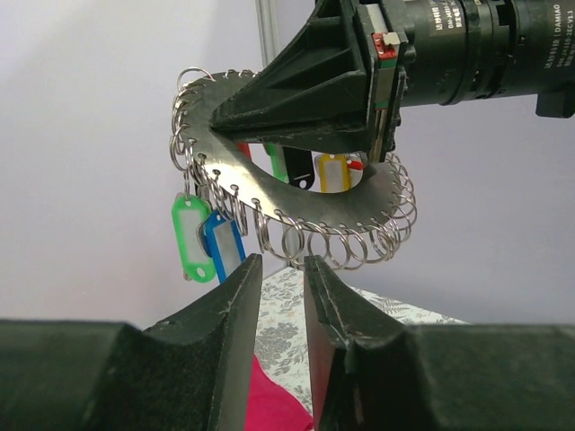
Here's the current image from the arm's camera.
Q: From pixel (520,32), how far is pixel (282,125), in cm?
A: 13 centimetres
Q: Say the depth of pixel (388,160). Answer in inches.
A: 8 inches
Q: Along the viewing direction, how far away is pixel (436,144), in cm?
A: 66 centimetres
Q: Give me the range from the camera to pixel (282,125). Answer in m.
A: 0.18 metres
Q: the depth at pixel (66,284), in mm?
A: 613 millimetres
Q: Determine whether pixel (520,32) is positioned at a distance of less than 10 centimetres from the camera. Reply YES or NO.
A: NO
